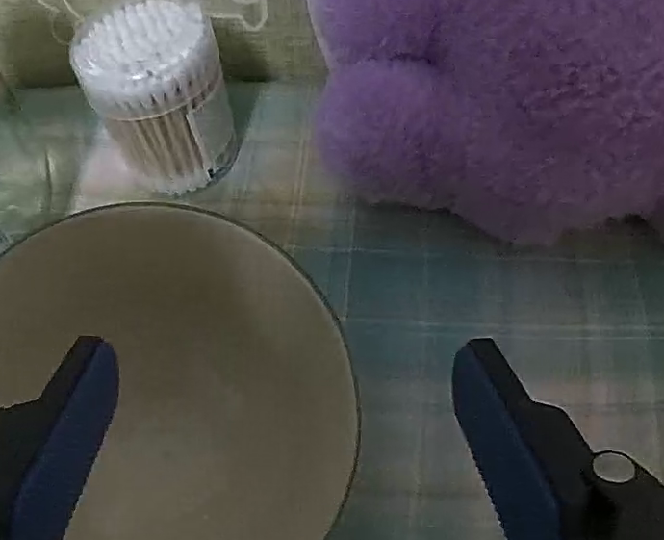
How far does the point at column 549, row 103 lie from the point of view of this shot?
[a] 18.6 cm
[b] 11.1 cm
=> [a]
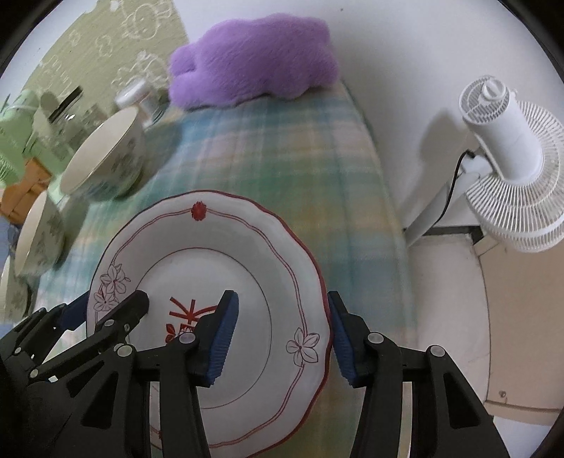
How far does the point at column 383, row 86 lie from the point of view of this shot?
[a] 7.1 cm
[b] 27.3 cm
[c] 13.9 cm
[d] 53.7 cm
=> [b]
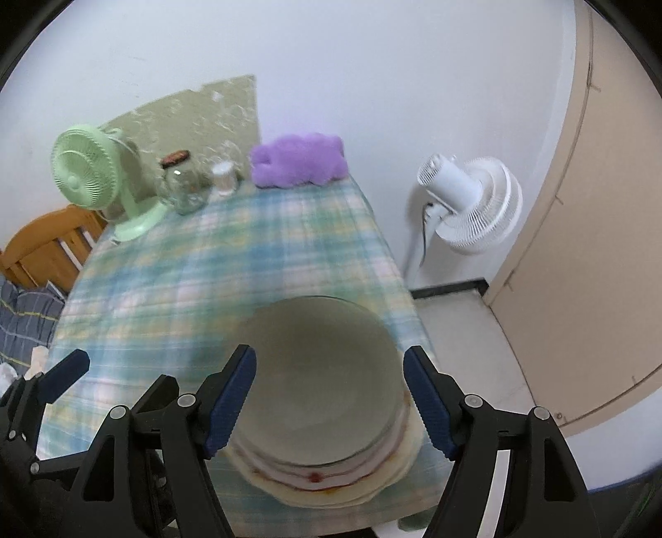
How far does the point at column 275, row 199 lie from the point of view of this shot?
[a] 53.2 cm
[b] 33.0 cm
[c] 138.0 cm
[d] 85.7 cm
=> [a]
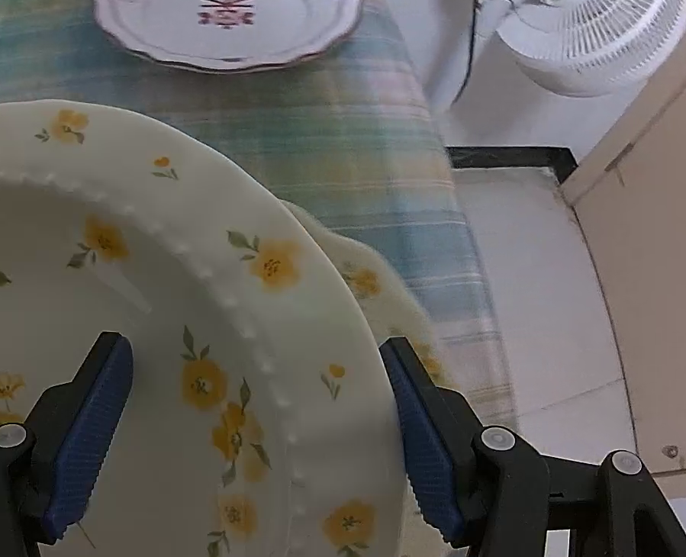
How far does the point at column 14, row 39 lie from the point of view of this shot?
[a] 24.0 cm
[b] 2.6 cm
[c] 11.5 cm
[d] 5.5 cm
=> [a]
